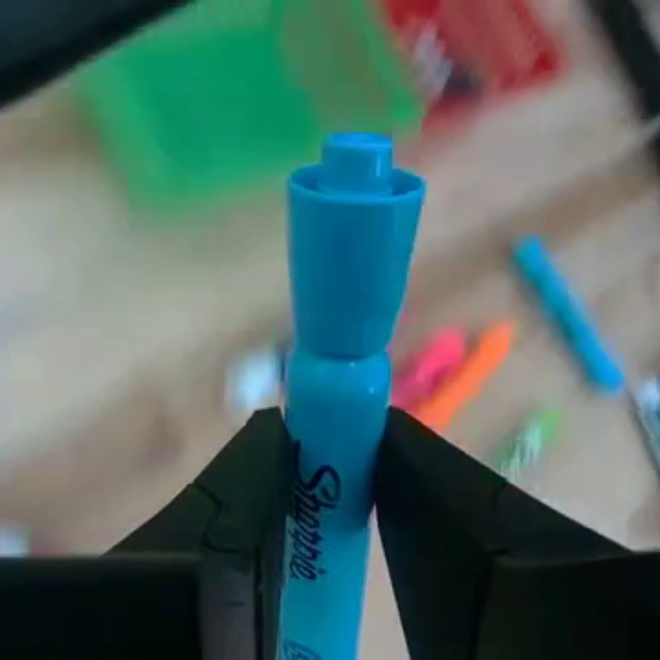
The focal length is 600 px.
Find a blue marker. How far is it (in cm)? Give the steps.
Position in the image: (561, 305)
Opposite edges: (519, 240), (617, 391)
Span in the image = √((617 - 519)² + (391 - 240)²) = 180 px
Physical span ≈ 12.2 cm
Distance from the camera = focal length · physical span / span in the image = 600 · 12.2 / 180 = 40.7 cm
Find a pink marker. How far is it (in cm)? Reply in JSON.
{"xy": [431, 363], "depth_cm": 30.8}
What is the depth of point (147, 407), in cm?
24.0
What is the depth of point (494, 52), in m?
0.403
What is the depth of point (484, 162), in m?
0.406
